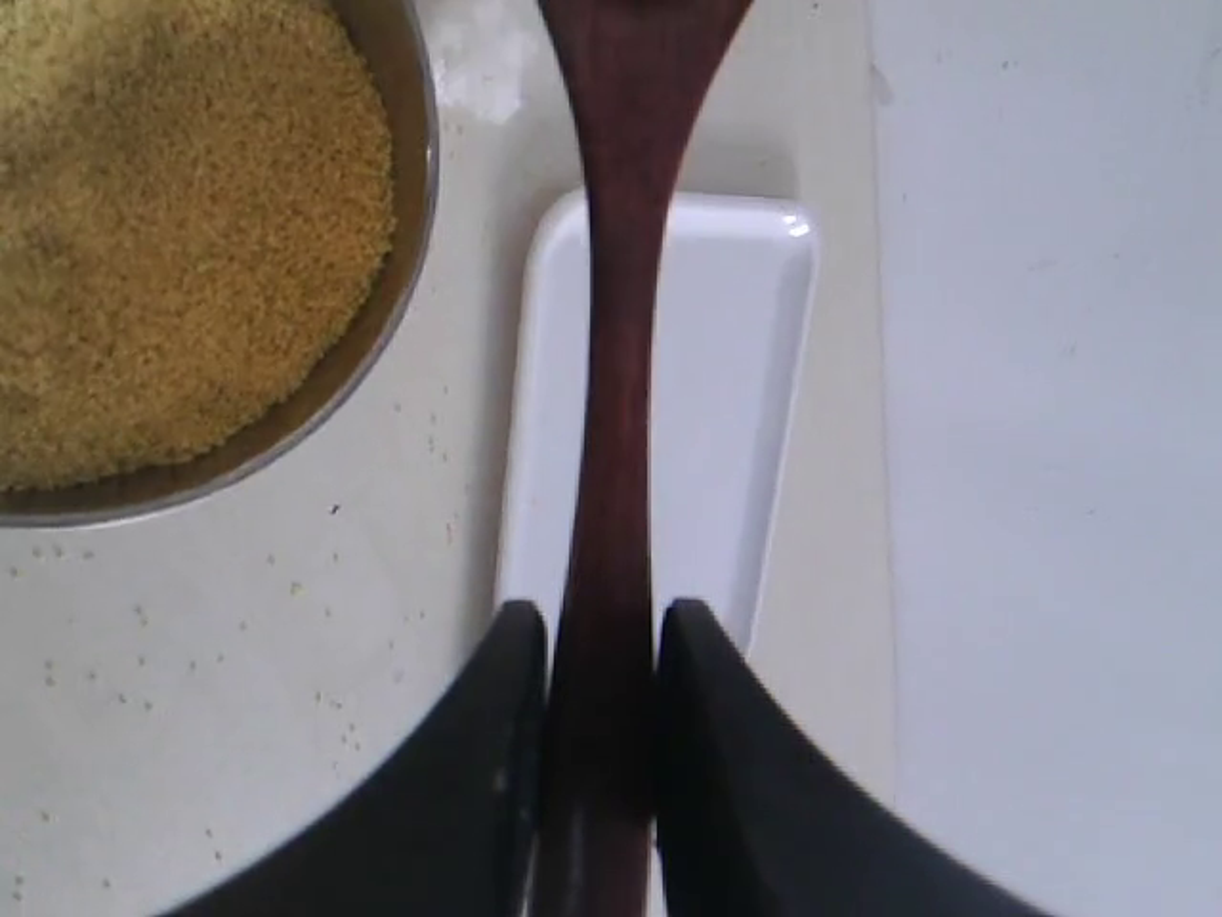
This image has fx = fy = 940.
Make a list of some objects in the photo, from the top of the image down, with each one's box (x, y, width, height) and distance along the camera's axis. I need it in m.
1. brown granular material: [0, 0, 393, 491]; 0.200 m
2. metal bowl: [0, 0, 439, 527]; 0.203 m
3. white rectangular tray: [496, 193, 323, 458]; 0.429 m

